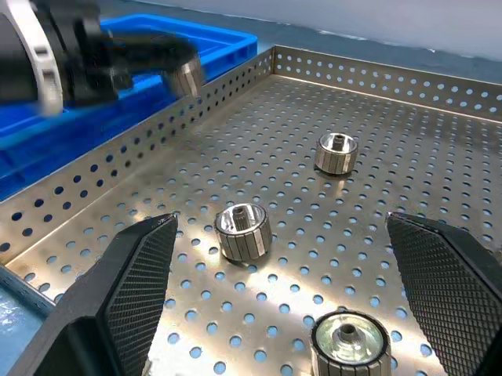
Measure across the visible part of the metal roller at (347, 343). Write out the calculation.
Physical size ≈ 3.6 cm
Opposite edges: (311, 343), (389, 343)
Size in pixels = 389 − 311 = 78 px
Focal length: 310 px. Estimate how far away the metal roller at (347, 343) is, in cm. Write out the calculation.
Depth = focal length × physical size ÷ size in pixels = 310 × 3.6 ÷ 78 = 14.3 cm
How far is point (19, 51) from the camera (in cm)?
17.0
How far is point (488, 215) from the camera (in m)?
0.251
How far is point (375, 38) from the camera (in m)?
0.567
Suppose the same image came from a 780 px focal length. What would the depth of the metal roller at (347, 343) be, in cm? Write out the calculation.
Depth = focal length × physical size ÷ size in pixels = 780 × 3.6 ÷ 78 = 36.0 cm
